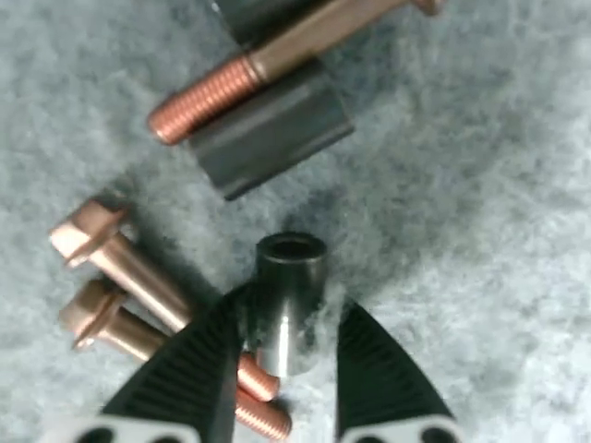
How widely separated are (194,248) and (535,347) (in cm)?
10.1

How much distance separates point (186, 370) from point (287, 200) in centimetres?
4.6

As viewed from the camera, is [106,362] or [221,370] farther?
[106,362]

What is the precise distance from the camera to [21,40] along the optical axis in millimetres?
92

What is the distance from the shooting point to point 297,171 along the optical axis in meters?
0.102

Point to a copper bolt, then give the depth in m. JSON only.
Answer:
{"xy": [278, 54], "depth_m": 0.086}

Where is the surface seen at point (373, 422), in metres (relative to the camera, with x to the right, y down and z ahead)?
(0.013, 0.039, 0.081)

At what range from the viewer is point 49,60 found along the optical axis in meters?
0.094

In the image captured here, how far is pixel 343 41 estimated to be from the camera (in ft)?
0.291

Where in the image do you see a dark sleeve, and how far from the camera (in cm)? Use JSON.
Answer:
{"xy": [288, 291], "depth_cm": 9.9}

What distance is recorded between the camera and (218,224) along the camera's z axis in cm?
10.9

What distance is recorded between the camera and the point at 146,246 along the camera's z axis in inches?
4.41

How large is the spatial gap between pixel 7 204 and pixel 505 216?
12.7 centimetres

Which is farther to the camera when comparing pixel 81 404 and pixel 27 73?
pixel 81 404

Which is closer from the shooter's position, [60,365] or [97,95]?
[97,95]

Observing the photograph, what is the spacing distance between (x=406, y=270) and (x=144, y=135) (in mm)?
75

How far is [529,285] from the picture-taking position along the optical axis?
0.370 feet

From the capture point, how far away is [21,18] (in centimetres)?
9.0

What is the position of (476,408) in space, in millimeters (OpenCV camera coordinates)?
(53, 58, 130)
